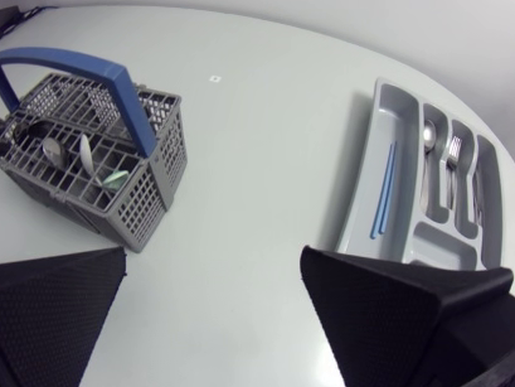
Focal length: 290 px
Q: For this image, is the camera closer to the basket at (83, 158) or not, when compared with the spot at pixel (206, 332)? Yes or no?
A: yes
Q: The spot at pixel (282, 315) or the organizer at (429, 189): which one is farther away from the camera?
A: the organizer at (429, 189)
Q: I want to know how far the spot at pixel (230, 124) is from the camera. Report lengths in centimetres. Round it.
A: 42 centimetres
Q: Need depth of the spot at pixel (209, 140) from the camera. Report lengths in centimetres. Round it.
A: 41 centimetres
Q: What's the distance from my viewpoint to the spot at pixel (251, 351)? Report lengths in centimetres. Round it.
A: 28 centimetres
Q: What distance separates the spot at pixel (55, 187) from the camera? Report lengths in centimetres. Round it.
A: 21 centimetres
